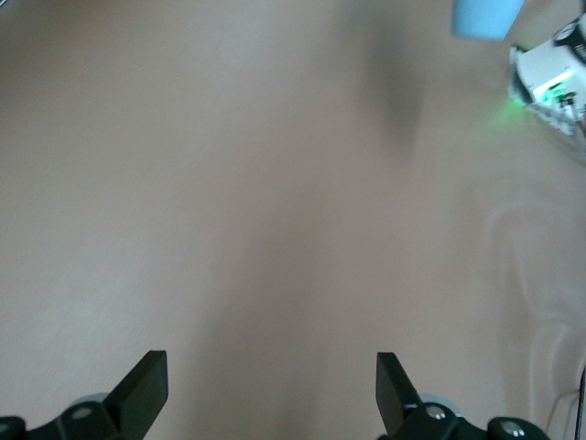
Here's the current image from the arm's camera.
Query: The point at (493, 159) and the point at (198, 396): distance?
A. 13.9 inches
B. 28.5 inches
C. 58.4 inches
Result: B
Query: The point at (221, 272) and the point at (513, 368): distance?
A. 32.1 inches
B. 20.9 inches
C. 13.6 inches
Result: B
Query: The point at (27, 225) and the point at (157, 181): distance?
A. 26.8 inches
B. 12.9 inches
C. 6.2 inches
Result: C
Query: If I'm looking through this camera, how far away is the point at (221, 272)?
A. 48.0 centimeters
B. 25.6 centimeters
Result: A
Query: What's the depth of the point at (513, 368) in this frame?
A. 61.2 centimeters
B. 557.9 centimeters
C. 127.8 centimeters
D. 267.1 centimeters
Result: A
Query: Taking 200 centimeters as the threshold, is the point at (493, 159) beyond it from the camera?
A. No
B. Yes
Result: A
